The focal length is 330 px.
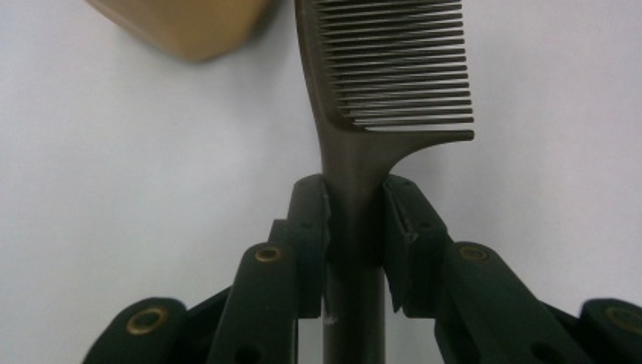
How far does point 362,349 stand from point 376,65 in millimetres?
76

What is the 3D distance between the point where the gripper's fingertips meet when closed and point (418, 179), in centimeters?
4.2

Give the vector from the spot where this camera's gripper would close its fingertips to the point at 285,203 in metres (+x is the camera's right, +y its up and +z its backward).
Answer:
(-0.024, -0.001, -0.022)

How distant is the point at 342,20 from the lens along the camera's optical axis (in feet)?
0.28

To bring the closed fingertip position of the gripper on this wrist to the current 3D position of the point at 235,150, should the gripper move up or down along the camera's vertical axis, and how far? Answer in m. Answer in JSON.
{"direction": "up", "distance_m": 0.021}

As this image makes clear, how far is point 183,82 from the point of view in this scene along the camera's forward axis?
0.14m

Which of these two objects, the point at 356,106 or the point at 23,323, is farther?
the point at 23,323

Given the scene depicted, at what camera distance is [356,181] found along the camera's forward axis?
0.08 metres

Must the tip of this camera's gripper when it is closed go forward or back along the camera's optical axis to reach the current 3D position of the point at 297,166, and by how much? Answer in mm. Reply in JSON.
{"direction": "forward", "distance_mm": 25}

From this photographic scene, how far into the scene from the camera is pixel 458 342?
0.203 feet

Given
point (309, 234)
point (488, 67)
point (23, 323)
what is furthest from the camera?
point (488, 67)

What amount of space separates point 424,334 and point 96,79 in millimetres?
173

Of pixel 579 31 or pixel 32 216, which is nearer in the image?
pixel 32 216

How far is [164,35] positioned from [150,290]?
0.10 metres

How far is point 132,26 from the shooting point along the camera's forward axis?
12.3 cm

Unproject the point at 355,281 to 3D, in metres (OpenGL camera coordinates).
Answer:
(0.009, -0.026, -0.085)

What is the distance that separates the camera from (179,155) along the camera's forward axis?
0.449 feet

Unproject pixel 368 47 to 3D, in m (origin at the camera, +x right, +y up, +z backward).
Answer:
(0.012, 0.035, -0.086)

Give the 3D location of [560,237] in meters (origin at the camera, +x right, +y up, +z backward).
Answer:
(0.101, -0.023, -0.138)

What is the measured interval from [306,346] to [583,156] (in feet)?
0.47

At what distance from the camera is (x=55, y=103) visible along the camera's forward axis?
5.45 inches

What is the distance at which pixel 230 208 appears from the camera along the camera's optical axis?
0.13 meters

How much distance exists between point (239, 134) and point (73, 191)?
0.232ft

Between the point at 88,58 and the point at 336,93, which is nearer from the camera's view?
the point at 336,93

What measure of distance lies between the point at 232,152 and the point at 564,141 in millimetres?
146

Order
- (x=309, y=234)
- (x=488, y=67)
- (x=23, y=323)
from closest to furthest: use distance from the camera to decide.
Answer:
(x=309, y=234) < (x=23, y=323) < (x=488, y=67)

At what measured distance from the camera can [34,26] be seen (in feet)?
0.47
